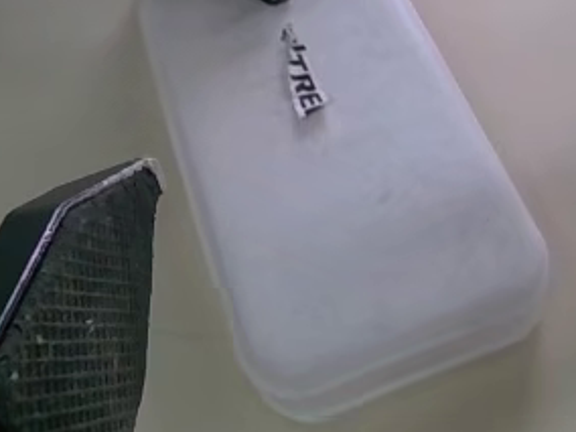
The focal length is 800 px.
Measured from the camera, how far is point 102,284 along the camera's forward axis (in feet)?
0.28

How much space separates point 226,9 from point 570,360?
0.520ft

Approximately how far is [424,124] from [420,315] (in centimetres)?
6.0

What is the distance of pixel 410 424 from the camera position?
222mm

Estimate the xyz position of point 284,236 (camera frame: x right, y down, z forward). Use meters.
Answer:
(0.000, 0.005, 0.235)

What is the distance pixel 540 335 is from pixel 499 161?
0.170 feet

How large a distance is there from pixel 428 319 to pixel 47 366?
15.9cm

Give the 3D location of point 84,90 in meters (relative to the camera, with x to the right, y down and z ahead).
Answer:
(-0.072, -0.045, 0.289)

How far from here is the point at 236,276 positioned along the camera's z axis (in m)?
0.23

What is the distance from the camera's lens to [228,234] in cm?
23.9

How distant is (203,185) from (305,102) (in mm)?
41

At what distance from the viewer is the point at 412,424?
0.729 feet

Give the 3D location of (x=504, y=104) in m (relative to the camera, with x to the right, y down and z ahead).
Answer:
(0.074, -0.038, 0.268)

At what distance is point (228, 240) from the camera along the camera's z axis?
239mm

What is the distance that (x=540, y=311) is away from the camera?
0.762ft

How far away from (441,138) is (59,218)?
17.6 cm

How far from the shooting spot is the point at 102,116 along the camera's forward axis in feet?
0.93

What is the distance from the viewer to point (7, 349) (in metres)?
0.07
